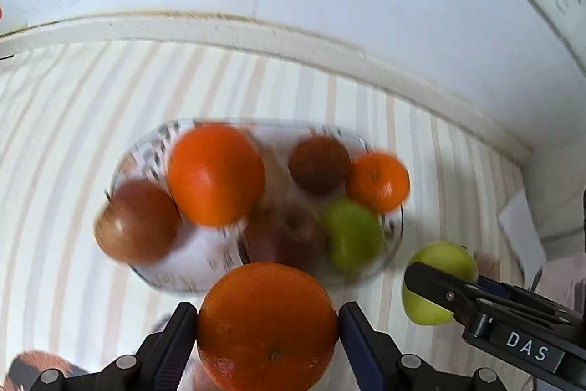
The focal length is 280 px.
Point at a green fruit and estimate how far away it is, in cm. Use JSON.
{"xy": [354, 230], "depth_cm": 21.4}
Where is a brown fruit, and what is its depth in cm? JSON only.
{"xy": [318, 165], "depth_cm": 22.9}
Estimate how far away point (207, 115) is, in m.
0.28
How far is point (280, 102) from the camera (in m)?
0.30
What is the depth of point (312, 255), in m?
0.20
